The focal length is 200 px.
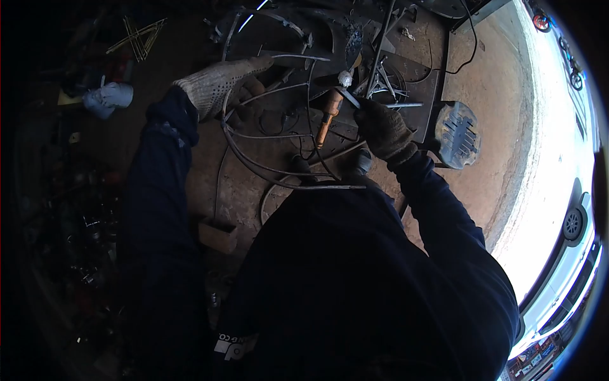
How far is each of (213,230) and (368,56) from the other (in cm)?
148.6

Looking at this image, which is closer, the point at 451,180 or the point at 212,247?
the point at 451,180

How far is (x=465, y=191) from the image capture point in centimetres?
122.2

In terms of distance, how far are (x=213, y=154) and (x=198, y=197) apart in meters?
0.44

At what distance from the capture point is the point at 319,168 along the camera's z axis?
1269mm

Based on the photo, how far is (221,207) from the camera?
1.47m

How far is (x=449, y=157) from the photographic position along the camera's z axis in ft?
2.35

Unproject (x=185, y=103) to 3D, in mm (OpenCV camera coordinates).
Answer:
(-146, -111, 179)

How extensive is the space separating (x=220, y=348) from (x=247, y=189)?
1.32 m

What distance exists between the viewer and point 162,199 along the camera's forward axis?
184 millimetres

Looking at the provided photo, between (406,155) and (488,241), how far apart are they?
232.1 centimetres

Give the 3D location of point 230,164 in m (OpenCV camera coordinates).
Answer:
(-0.573, -0.233, 1.336)

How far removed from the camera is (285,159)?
4.096ft

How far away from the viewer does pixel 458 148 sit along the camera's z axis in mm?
703

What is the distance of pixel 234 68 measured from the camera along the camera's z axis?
0.639 feet

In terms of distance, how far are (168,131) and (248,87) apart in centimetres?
15.5

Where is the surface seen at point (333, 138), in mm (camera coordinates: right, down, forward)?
(157, -362, 1179)

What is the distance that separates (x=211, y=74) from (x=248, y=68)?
51 mm

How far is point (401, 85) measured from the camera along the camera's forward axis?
0.59m
